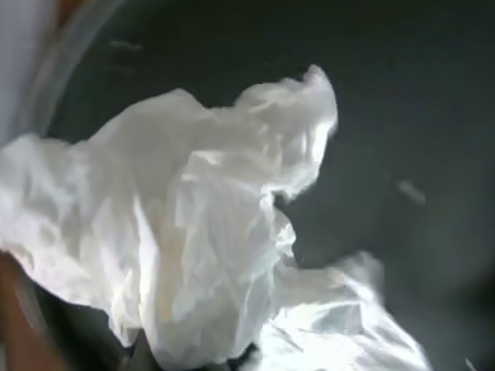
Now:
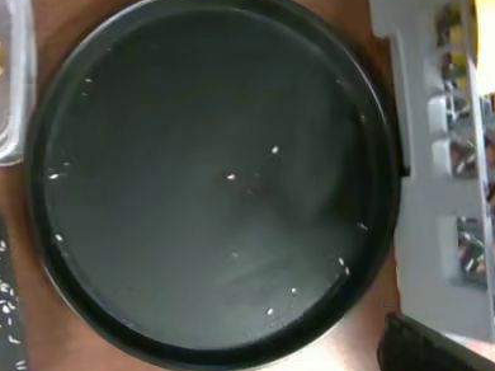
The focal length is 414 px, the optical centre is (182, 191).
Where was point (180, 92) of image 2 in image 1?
[268, 75]
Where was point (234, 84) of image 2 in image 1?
[362, 70]
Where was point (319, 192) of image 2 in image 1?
[463, 261]
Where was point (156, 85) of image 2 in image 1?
[229, 60]
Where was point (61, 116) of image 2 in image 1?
[73, 97]
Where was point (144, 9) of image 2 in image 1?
out of view
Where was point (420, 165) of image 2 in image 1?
out of view
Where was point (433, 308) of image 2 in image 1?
out of view
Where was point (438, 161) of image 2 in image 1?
out of view
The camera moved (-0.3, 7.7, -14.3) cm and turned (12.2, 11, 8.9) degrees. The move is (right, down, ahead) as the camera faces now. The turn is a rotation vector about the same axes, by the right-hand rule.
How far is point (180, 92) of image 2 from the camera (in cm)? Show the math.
Same point in image 1: (268, 75)
Lens distortion: small
Corrected for the turn = (268, 75) rotated by (-12.2, -11, -8.9) degrees = (174, 162)
Disparity in y = 162 - 92 = 70 px
Pixels from centre = 162 - 191 = -29 px
Depth = (focal length × move down - pixels from centre × move ahead) / disparity = (414 × 7.7 - (-29) × (-14.3)) / 70 = (3187.8 - 414.7) / 70 = 2773.1 / 70 = 39.6 cm
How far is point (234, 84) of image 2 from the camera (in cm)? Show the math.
Same point in image 1: (362, 70)
Lens distortion: small
Corrected for the turn = (362, 70) rotated by (-12.2, -11, -8.9) degrees = (257, 148)
Disparity in y = 148 - 84 = 64 px
Pixels from centre = 148 - 191 = -43 px
Depth = (focal length × move down - pixels from centre × move ahead) / disparity = (414 × 7.7 - (-43) × (-14.3)) / 64 = (3187.8 - 614.9) / 64 = 2572.9 / 64 = 40.2 cm
